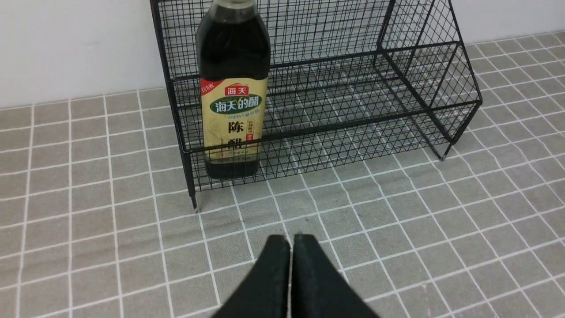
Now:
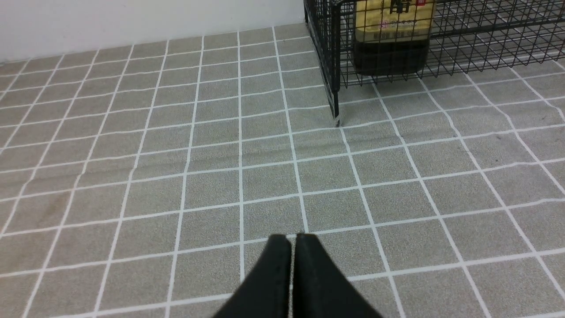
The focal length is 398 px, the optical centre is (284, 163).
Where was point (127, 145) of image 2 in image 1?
[9, 242]
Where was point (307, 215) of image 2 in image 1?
[172, 302]
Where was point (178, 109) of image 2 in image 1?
[54, 196]
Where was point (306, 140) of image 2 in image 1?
[171, 228]
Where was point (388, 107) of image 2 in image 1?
[235, 192]
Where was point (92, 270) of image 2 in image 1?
out of view
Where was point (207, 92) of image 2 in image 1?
[79, 175]
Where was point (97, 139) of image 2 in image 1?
out of view
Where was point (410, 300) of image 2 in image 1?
out of view
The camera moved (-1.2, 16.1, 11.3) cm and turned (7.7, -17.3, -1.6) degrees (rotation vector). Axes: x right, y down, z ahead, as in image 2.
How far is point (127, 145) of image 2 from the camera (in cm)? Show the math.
Match in image 1: (9, 242)
Lens distortion: small
Corrected for the turn = (9, 242) rotated by (-7.7, 17.3, 1.6) degrees = (152, 279)
Disparity in y = 279 - 145 = 134 px
Pixels from centre = 279 - 163 = 116 px
Depth = (focal length · move down - pixels from centre · move ahead) / disparity = (398 · 16.1 - 116 · 11.3) / 134 = (6407.8 - 1310.8) / 134 = 5097 / 134 = 38.0 cm
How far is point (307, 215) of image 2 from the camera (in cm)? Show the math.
Match in image 1: (172, 302)
Lens distortion: small
Corrected for the turn = (172, 302) rotated by (-7.7, 17.3, 1.6) degrees = (288, 357)
Disparity in y = 357 - 215 = 142 px
Pixels from centre = 357 - 163 = 194 px
Depth = (focal length · move down - pixels from centre · move ahead) / disparity = (398 · 16.1 - 194 · 11.3) / 142 = (6407.8 - 2192.2) / 142 = 4215.6 / 142 = 29.7 cm
